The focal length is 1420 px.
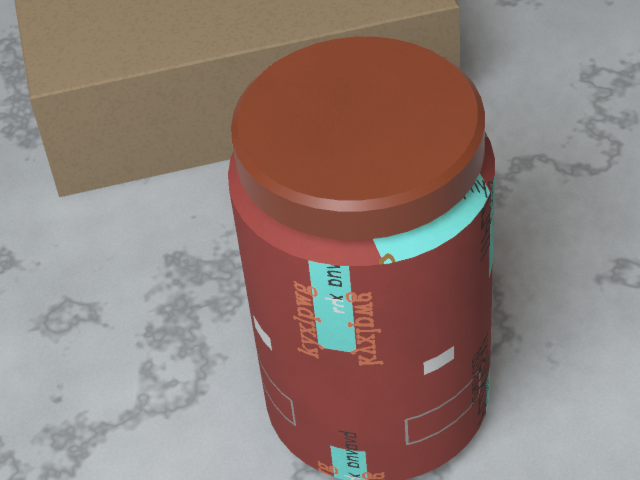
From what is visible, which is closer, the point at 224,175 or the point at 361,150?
the point at 361,150

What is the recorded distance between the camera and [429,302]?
39.6cm

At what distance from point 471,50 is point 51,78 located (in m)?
0.182

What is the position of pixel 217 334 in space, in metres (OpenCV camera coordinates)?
(-0.037, 0.034, 0.510)

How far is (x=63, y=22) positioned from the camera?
55.2 centimetres

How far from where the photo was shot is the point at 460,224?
385 mm

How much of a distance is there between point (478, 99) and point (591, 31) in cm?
23.4

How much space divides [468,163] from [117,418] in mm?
176

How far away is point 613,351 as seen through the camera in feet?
1.615

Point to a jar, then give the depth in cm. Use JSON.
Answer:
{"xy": [367, 253], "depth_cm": 37.8}

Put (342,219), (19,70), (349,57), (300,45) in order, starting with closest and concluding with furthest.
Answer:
(342,219) < (349,57) < (300,45) < (19,70)

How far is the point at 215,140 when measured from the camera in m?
0.560

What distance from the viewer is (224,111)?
1.806ft

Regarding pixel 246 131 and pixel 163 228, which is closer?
pixel 246 131

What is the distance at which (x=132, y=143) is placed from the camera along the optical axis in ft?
1.808

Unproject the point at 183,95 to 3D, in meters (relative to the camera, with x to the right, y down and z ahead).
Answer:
(-0.052, -0.055, 0.540)

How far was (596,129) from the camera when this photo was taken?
56.7 centimetres

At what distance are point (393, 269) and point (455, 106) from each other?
0.158 feet
